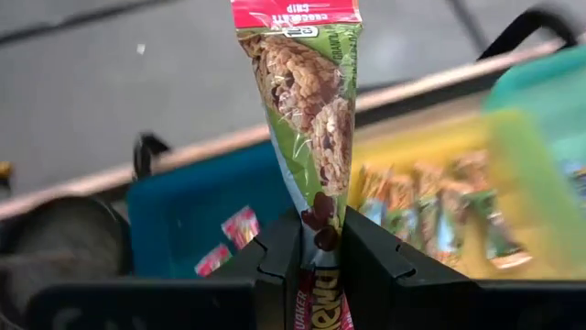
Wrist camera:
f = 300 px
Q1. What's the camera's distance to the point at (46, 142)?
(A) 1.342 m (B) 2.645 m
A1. (A)

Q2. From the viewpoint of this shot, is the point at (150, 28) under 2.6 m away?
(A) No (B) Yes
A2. (B)

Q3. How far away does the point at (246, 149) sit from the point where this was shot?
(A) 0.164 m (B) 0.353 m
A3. (B)

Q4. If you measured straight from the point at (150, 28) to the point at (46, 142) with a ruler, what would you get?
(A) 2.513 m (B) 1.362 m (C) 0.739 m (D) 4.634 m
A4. (C)

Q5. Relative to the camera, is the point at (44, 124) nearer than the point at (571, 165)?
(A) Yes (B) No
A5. (B)

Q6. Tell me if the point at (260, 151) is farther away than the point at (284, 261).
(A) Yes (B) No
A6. (A)

